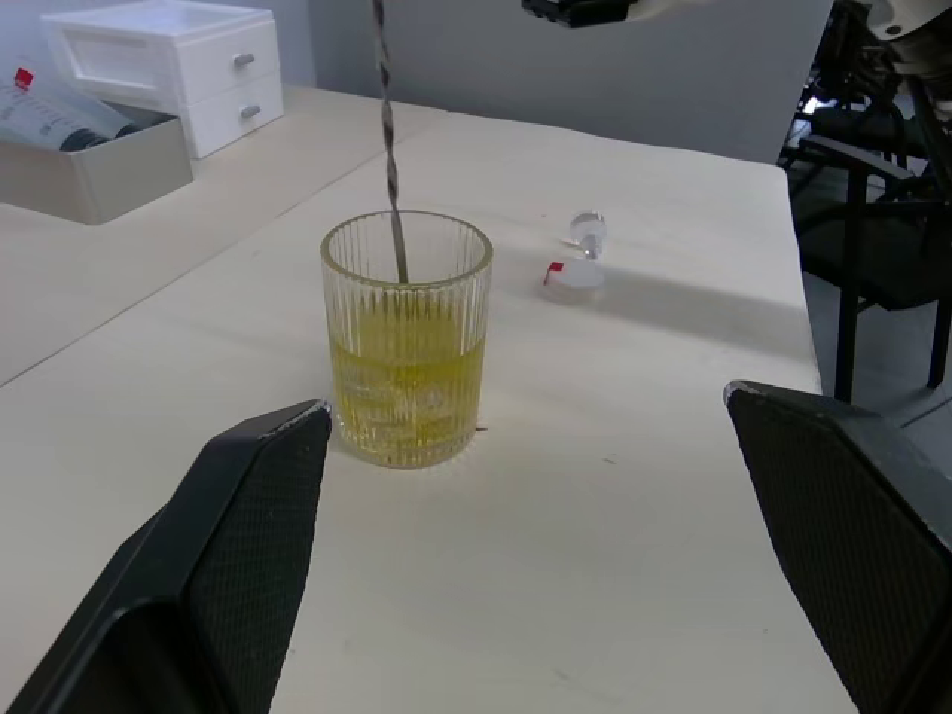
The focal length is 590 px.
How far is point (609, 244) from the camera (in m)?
0.459
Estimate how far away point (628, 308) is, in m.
0.385
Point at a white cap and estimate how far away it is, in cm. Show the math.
Pixel: (573, 281)
Edge pixels: (545, 281), (604, 281)
Size in pixels = 604 − 545 = 59 px
Physical size ≈ 4.0 cm
Depth = focal length × physical size ÷ size in pixels = 590 × 4.0 ÷ 59 = 40.0 cm
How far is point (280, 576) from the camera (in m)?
0.075
